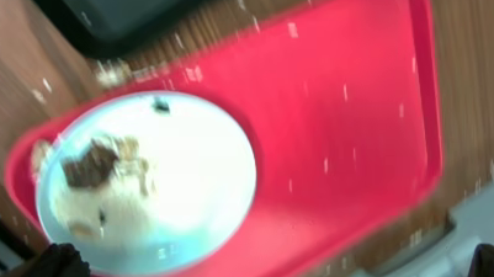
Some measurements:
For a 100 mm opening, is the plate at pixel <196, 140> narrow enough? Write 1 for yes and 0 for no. 0
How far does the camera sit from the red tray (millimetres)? 394 mm
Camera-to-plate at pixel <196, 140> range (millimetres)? 361 mm
